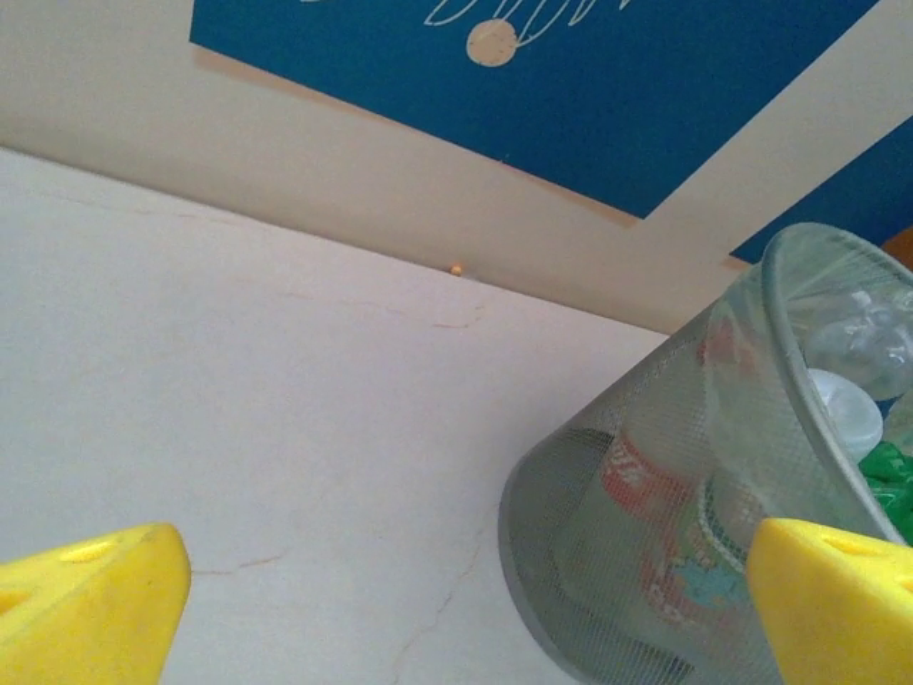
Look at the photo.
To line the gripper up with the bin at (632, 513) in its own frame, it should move 9.9 cm right and 15.8 cm down.
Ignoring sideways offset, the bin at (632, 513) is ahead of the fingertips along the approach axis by 18.1 cm.
